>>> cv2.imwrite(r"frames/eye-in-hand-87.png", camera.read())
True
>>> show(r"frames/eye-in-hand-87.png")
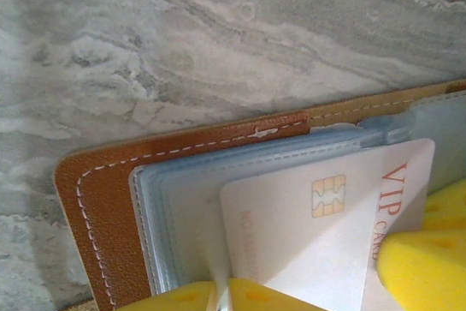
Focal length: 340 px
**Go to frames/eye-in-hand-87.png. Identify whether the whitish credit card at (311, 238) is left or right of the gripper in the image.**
In the photo, the whitish credit card at (311, 238) is found to the right of the gripper.

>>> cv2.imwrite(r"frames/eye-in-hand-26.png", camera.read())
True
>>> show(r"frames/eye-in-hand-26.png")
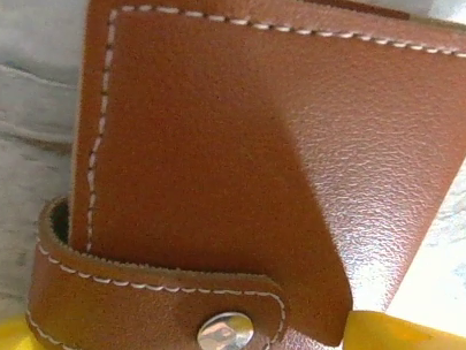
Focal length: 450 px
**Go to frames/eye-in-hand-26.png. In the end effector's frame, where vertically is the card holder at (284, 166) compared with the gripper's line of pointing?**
To bring the jaws onto the card holder at (284, 166) vertically in the wrist view, the gripper should travel 4.2 cm up.

